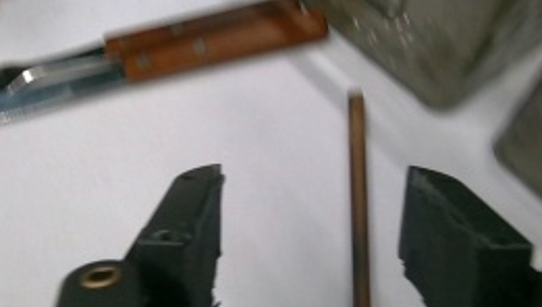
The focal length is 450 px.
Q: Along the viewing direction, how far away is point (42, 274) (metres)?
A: Looks like 0.170 m.
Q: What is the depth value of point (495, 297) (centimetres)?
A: Maybe 7.0 cm.
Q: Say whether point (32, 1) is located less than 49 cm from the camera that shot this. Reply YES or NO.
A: YES
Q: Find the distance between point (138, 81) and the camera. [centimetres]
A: Point (138, 81) sits about 21.4 cm away.
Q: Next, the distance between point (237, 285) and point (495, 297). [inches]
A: Roughly 4.2 in in a straight line.
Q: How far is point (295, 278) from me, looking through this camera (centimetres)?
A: Estimated at 16.2 cm.
